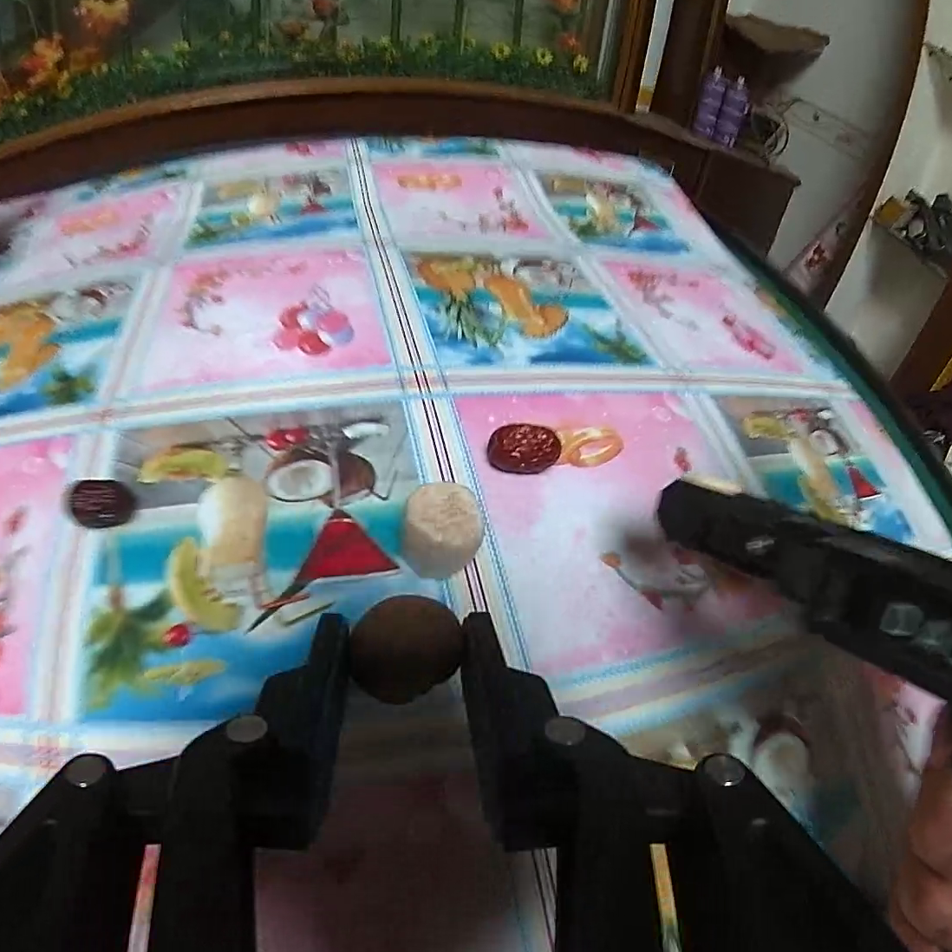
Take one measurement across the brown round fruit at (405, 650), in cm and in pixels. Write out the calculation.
True span ≈ 2.2 cm
Edge pixels: (378, 603), (429, 689)
Span in pixels = √((429 - 378)² + (689 - 603)²) = 100 px
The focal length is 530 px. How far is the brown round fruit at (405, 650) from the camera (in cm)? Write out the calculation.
Depth = focal length · true span / span in pixels = 530 · 2.2 / 100 = 11.7 cm
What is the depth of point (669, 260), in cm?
35.8
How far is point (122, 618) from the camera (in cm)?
15.8
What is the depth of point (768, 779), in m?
0.131
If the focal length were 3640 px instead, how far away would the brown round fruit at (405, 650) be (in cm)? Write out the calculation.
Depth = focal length · true span / span in pixels = 3640 · 2.2 / 100 = 80.1 cm
